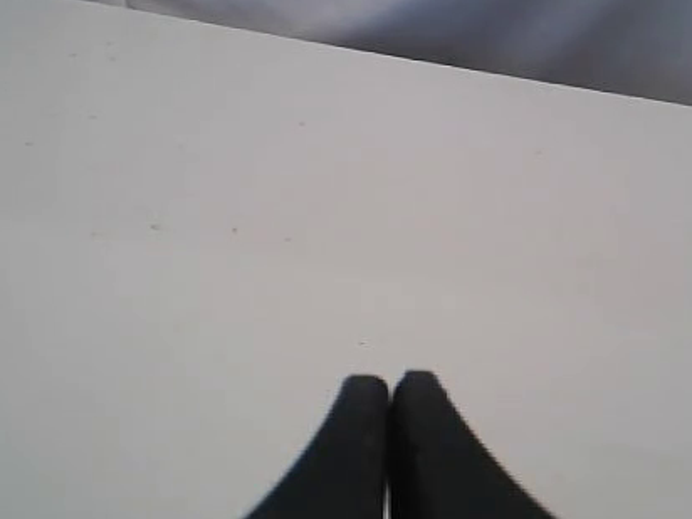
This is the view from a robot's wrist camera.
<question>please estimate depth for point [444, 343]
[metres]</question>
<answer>around 0.400 m</answer>
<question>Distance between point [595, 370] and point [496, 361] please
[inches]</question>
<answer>around 1.9 in</answer>
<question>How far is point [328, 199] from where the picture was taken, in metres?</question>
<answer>around 0.497 m</answer>
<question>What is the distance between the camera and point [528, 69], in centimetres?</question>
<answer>around 86.2 cm</answer>
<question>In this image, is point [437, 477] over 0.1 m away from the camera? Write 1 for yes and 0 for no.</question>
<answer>0</answer>
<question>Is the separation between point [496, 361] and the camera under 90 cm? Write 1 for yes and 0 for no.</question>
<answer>1</answer>
